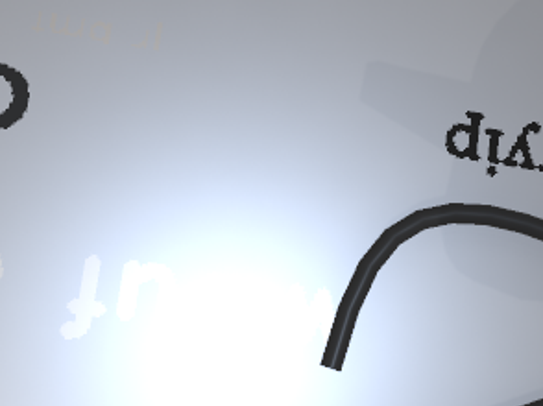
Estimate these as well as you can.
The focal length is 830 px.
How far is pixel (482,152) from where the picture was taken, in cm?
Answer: about 25.0 centimetres
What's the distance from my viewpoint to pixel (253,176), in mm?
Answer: about 242 millimetres
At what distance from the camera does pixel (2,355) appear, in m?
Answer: about 0.227 metres
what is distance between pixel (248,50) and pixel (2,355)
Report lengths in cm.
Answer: about 11.1 centimetres
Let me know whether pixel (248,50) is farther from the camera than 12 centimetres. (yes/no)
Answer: yes
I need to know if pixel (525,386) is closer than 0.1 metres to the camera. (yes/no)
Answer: no
